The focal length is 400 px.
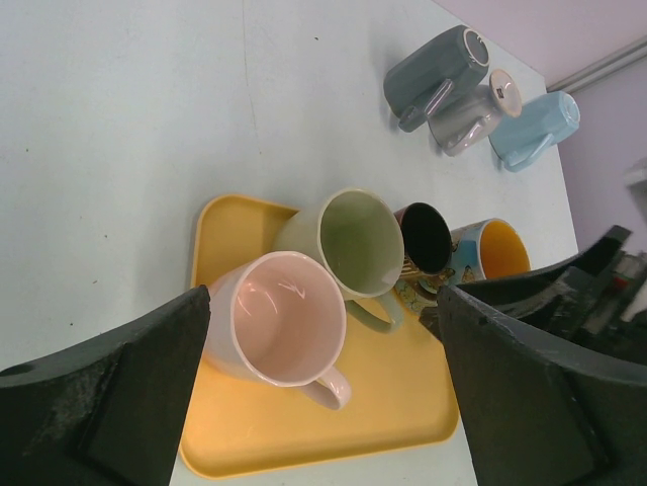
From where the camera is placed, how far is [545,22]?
69.0cm

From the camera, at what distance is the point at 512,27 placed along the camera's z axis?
700 mm

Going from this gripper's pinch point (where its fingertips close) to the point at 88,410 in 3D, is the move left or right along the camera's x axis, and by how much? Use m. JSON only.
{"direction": "left", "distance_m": 0.044}

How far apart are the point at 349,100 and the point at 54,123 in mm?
301

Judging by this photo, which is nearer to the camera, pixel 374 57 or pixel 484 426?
pixel 484 426

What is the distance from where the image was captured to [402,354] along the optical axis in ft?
1.386

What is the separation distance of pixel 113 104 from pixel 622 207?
0.852 meters

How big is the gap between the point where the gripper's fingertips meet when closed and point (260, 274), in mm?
169

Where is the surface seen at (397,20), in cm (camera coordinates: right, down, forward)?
(10.2, -32.3, 56.2)

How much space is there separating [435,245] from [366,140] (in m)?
0.162

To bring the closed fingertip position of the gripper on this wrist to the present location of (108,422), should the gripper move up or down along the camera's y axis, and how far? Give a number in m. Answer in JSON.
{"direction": "down", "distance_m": 0.019}

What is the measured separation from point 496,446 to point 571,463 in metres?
0.031

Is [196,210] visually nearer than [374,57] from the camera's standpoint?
Yes

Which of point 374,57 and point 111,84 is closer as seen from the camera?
point 111,84

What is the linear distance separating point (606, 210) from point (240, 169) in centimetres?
74.6

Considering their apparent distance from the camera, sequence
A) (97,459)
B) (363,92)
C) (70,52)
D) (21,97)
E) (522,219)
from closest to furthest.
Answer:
(97,459), (21,97), (70,52), (363,92), (522,219)

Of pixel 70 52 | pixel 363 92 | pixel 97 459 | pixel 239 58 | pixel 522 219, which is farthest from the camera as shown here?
pixel 522 219

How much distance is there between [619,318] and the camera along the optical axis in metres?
0.173

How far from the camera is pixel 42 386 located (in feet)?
0.208

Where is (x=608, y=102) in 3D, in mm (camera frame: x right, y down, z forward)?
(565, -287, 785)

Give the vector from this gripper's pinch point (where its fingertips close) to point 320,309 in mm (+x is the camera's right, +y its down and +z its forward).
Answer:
(-3, 29, 145)

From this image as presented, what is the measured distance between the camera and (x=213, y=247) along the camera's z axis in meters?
0.326

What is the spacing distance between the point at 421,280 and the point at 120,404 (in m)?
0.327

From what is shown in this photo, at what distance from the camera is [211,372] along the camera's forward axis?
0.303m

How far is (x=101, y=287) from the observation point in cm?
27.7

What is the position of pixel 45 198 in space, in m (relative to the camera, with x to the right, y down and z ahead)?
(-0.193, -0.032, 0.269)

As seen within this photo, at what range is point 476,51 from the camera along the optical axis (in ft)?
1.456
